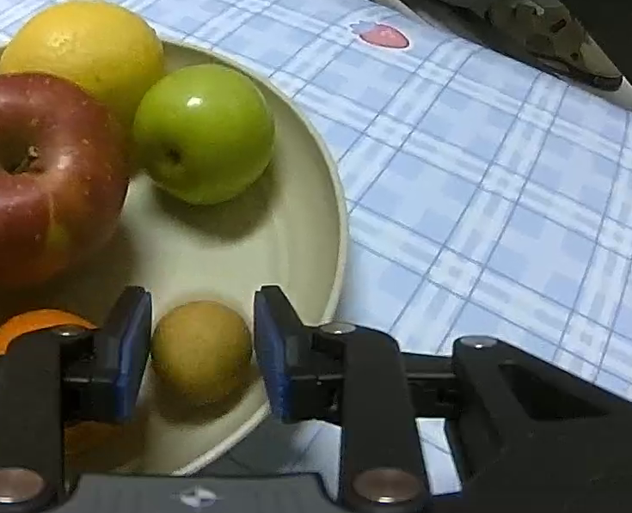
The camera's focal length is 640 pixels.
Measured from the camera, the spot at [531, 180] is 24.1 centimeters away.
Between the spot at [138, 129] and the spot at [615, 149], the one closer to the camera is the spot at [138, 129].
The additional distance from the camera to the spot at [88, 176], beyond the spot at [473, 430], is 7.1 centimeters.
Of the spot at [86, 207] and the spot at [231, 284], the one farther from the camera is the spot at [231, 284].
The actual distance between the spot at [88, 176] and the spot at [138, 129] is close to 4.2 centimeters.
